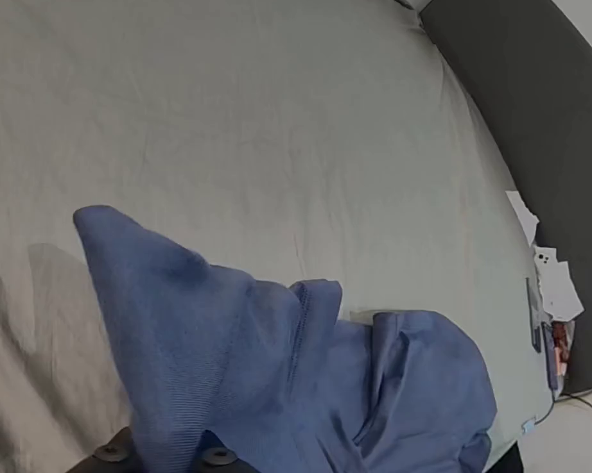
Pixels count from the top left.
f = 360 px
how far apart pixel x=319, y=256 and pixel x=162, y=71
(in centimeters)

23.3

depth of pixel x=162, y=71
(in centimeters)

32.0

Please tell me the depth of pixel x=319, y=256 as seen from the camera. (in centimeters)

34.5

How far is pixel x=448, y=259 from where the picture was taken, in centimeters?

52.9

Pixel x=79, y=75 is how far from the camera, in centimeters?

25.8

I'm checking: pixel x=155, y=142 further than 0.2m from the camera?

Yes

